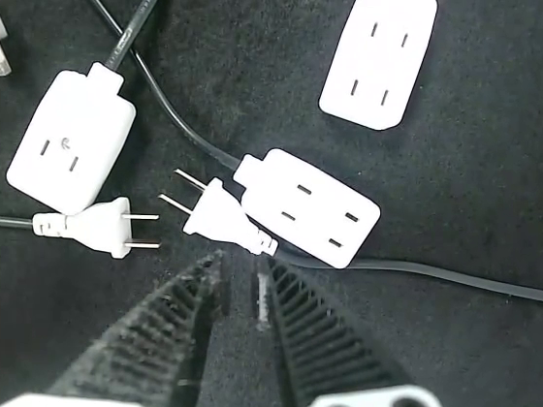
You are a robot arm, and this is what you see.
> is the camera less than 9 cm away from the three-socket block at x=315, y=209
No
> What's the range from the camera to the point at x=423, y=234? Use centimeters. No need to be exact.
19 cm
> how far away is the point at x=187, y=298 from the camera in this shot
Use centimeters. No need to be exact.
11 cm
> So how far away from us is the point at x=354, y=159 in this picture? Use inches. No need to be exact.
7 in
